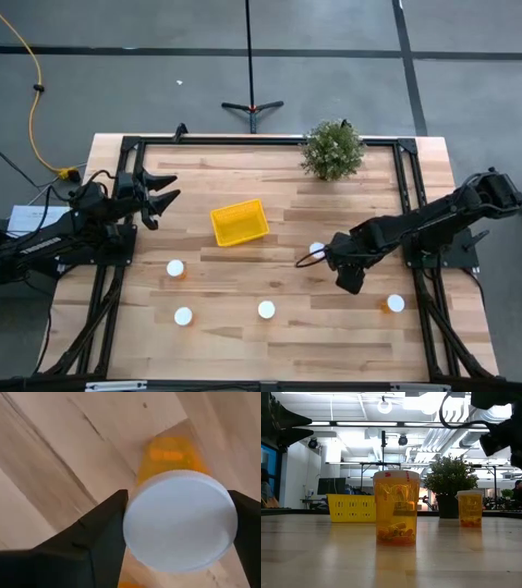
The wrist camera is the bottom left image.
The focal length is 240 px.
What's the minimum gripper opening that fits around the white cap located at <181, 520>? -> Around 1.5 inches.
